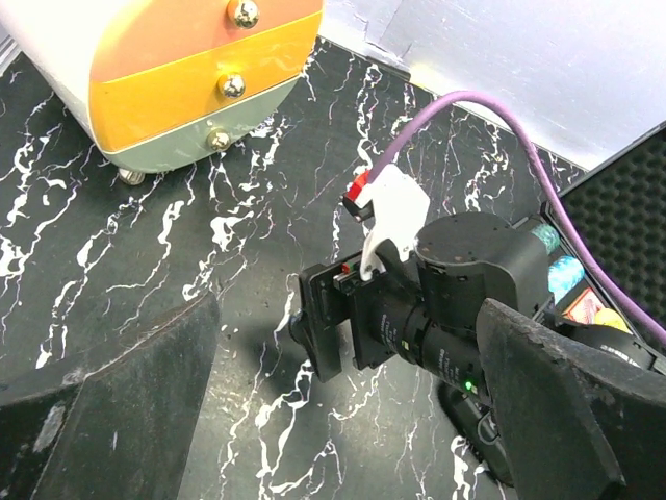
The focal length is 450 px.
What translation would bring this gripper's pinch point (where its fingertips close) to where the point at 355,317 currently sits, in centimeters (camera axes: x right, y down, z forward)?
(1.3, 3.1, 18.8)

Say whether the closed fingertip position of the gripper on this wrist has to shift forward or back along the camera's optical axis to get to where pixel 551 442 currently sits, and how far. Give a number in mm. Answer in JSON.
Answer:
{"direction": "back", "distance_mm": 57}

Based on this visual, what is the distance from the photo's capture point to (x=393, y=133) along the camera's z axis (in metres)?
0.63

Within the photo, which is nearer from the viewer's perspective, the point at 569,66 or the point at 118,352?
the point at 118,352

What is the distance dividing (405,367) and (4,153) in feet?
1.49

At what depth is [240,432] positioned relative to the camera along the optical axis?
1.351 ft

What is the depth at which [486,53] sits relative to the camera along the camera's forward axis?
64.8cm

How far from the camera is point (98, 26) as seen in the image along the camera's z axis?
11.14 inches

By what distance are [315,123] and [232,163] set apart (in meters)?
0.13

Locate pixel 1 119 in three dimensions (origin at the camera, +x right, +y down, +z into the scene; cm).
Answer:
(-32.3, -12.7, 44.9)

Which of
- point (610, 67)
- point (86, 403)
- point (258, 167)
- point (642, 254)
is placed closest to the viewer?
point (86, 403)

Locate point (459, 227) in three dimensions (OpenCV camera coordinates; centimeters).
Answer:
(7.3, -1.3, 25.7)

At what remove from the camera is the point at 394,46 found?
67.4cm

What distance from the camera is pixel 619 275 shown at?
589 millimetres

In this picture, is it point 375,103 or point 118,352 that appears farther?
point 375,103

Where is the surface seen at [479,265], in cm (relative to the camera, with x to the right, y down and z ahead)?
(7.6, 0.8, 23.1)

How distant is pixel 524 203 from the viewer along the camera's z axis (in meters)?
0.67

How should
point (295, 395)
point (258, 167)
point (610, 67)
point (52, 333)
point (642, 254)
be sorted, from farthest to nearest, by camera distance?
point (610, 67) > point (642, 254) > point (258, 167) > point (295, 395) > point (52, 333)

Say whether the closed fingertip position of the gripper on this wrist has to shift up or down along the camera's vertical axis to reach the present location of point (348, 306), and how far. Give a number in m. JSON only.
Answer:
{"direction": "down", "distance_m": 0.025}

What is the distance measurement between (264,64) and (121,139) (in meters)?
0.14

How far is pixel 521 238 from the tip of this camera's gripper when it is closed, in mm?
132

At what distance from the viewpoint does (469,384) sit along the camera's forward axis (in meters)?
0.27

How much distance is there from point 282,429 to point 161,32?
1.127 ft

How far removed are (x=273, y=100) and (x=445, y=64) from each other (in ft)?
1.09

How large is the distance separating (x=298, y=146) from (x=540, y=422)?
50.1 cm

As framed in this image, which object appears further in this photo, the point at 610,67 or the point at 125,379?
the point at 610,67

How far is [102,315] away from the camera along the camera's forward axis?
41.1 centimetres
